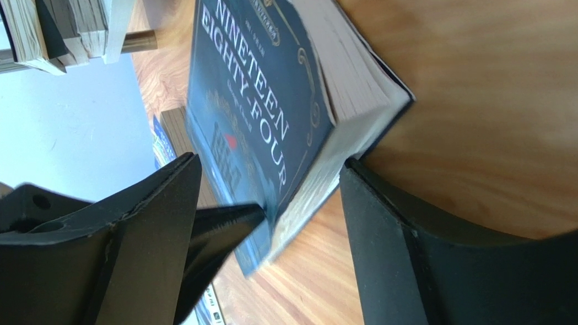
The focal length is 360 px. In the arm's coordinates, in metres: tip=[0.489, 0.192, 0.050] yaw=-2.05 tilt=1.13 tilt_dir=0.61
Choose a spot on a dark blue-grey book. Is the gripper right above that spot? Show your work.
Dark blue-grey book: pixel (299, 98)
Going straight down, the gripper lands at: (286, 160)
Error right in the image ≈ 0.009 m
Error up in the image ≈ 0.032 m
Image right, in the arm's axes = (cos(yaw), sin(yaw)) = (cos(-2.05), sin(-2.05)) = (-0.461, -0.887)
Image up, in the arm's axes = (-sin(yaw), cos(yaw)) = (0.887, -0.461)
Move = error right · image right + error up · image up = 0.009 · (-0.461, -0.887) + 0.032 · (0.887, -0.461) = (0.024, -0.023) m
New position = tip + move = (0.489, 0.192) + (0.024, -0.023) = (0.513, 0.169) m
Distance to move = √(0.024² + (-0.023)²) = 0.033 m
Lined up (within 0.02 m)? 0.033 ≥ 0.02, so no
